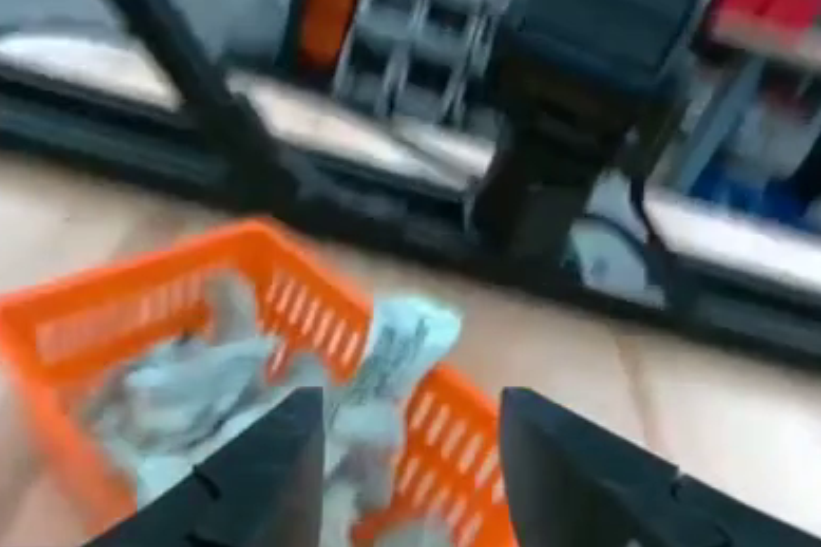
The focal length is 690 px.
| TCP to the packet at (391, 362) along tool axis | 4 inches |
